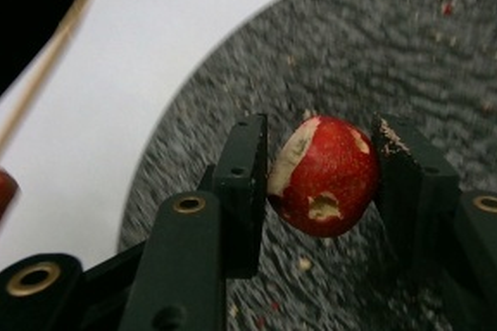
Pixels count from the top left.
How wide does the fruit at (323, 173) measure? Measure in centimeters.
Roughly 2.6 cm.
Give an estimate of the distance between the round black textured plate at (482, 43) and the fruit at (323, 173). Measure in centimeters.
Roughly 8.7 cm.
